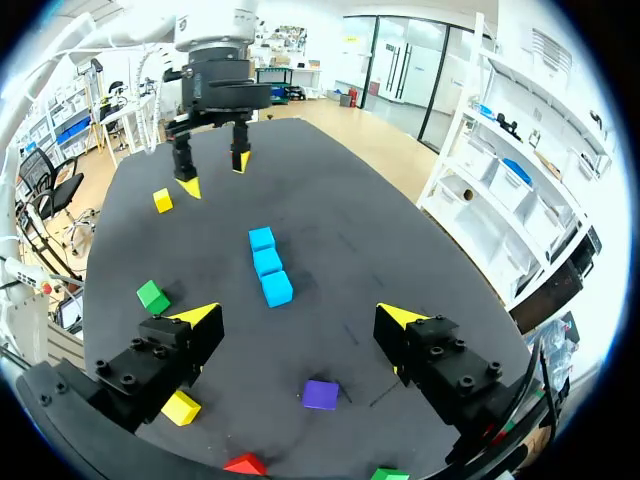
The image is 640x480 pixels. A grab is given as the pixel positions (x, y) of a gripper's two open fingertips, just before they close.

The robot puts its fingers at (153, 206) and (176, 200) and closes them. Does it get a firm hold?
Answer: Yes

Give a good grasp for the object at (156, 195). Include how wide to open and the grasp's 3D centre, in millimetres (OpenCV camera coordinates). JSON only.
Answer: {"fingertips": [[153, 209], [175, 198]], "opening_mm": 52, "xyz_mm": [-275, -57, 341]}

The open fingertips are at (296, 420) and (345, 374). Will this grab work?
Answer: Yes

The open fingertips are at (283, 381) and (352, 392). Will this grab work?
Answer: Yes

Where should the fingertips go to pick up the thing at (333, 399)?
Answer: [[291, 390], [341, 397]]

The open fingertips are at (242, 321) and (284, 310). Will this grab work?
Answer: No

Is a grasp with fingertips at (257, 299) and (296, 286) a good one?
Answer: Yes

